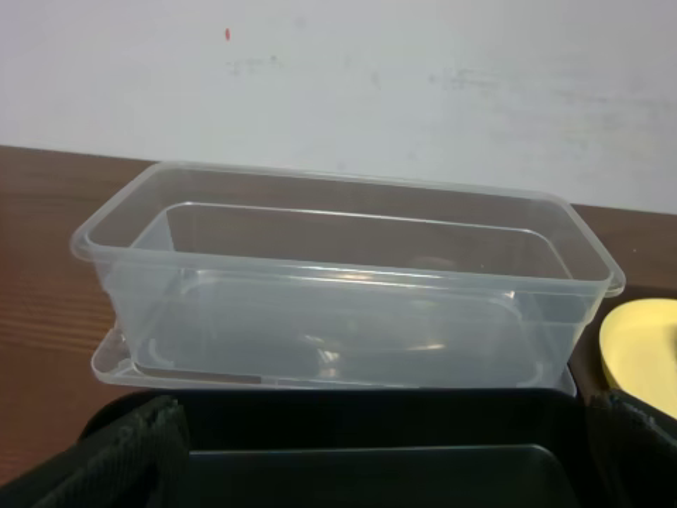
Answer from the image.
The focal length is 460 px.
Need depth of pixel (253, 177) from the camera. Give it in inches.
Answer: 14.2 in
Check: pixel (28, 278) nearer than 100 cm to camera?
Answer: Yep
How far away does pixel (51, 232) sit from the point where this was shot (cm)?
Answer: 47.2 cm
